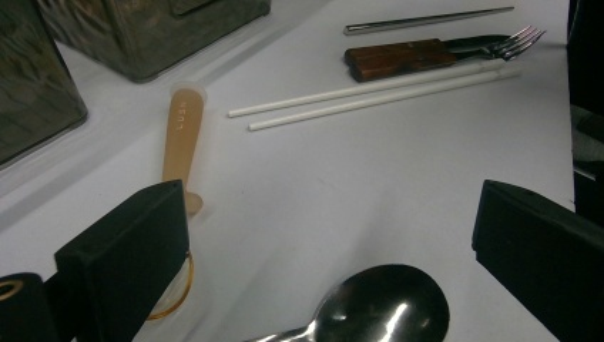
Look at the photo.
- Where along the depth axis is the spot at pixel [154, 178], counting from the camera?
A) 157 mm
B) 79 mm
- A
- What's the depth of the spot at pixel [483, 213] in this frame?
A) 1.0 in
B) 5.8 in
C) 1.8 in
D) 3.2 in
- D
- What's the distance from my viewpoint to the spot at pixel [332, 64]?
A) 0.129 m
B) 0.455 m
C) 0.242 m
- C
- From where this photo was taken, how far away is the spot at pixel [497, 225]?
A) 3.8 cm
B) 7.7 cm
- B
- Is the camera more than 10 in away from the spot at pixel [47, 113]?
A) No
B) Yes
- A
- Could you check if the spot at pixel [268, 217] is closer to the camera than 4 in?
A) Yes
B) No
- B
